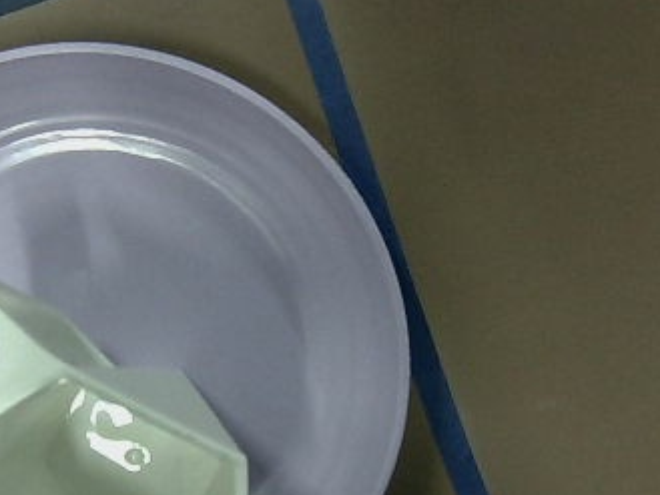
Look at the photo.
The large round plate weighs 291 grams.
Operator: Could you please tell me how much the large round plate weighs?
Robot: The large round plate weighs 291 grams.
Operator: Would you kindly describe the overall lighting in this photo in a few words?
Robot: Rather dim, with some bright reflections
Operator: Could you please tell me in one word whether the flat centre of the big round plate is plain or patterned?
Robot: Plain
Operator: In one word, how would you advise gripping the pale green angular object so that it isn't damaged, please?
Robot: Gently
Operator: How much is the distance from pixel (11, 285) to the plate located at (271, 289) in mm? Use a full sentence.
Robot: distance from pixel (11, 285) to the plate located at (271, 289) is roughly 84 millimetres
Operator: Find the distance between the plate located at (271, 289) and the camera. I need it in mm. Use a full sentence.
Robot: Along the camera's viewing axis, the plate located at (271, 289) is 300 millimetres out.
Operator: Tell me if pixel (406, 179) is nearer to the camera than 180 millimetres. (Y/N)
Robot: N
